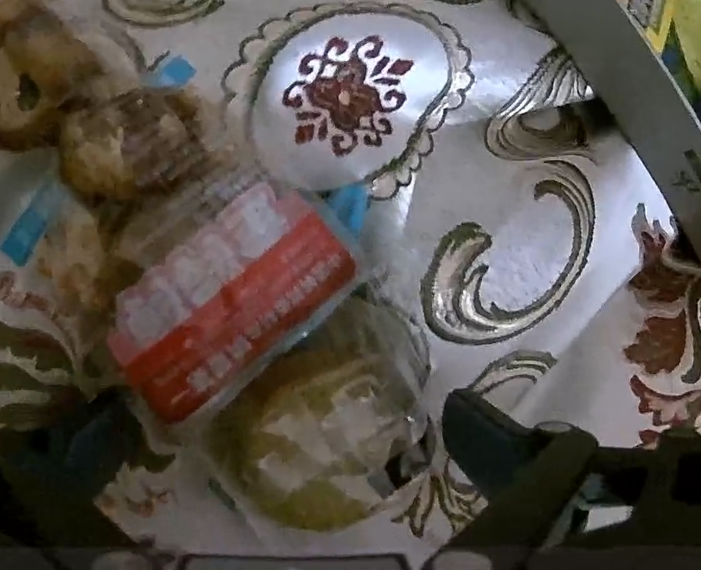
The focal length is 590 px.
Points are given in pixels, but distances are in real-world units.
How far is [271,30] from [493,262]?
9.2 centimetres

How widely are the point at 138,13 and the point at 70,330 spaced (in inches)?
3.69

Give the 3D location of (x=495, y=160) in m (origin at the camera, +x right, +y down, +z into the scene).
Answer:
(0.047, -0.039, 0.178)

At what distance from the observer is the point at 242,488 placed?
0.149 m

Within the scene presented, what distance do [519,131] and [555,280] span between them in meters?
0.051

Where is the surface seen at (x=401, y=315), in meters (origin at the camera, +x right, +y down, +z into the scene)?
(0.014, 0.008, 0.162)

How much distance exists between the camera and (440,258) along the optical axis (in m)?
0.163

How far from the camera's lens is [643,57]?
0.161 m

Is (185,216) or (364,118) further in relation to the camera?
(364,118)

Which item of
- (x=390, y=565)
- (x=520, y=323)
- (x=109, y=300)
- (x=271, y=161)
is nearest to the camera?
(x=390, y=565)

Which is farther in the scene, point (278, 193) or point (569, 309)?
point (569, 309)

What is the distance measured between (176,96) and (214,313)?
52 millimetres

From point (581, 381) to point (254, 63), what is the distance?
0.148 meters

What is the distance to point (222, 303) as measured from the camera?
0.127m

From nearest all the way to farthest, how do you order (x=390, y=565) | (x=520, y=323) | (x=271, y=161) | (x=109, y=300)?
(x=390, y=565) < (x=109, y=300) < (x=271, y=161) < (x=520, y=323)

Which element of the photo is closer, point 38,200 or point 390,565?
point 390,565

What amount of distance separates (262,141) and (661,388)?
16.6 cm

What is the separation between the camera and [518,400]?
7.30 inches

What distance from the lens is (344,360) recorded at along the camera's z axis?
15.3 cm

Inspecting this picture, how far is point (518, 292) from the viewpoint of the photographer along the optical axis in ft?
0.568

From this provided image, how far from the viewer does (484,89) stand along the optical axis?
178 mm

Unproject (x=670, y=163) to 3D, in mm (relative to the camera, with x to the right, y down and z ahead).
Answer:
(116, -42, 182)

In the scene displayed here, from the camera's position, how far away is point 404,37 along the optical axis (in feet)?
0.530
